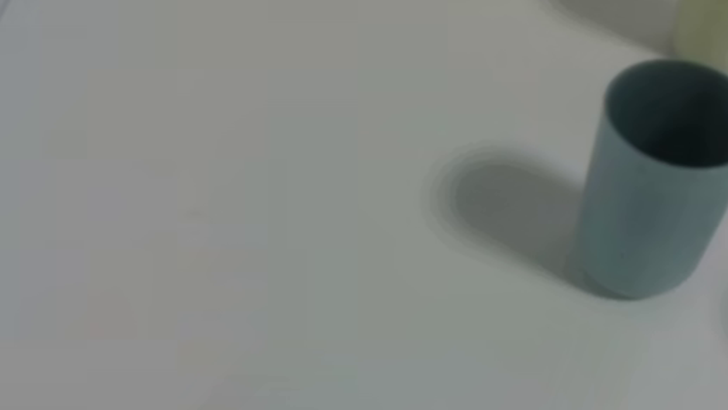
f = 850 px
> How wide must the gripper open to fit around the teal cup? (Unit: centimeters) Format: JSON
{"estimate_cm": 6.2}
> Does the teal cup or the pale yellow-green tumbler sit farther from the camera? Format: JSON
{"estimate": "pale yellow-green tumbler"}
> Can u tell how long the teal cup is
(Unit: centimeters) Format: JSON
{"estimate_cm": 11.0}
